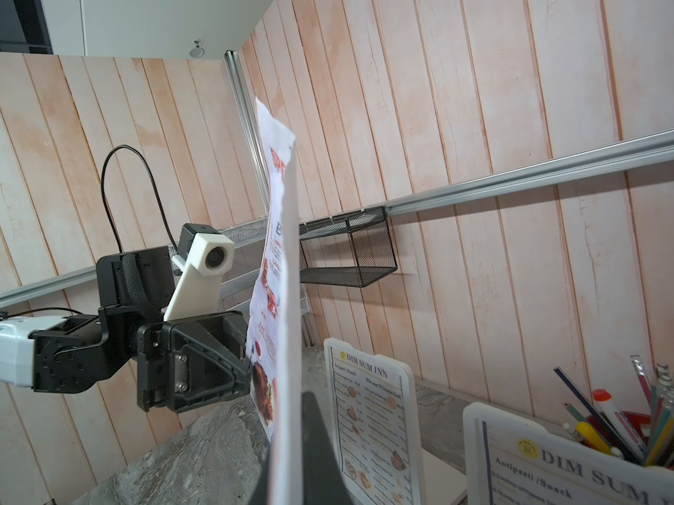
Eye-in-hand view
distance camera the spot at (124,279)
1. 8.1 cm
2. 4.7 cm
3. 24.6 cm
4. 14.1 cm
3
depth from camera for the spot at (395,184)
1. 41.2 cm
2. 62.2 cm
2
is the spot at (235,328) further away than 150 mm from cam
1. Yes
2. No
1
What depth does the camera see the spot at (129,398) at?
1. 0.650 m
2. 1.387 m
1
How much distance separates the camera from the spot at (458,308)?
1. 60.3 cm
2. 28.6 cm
1
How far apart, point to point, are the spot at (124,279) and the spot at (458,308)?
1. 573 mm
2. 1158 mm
1
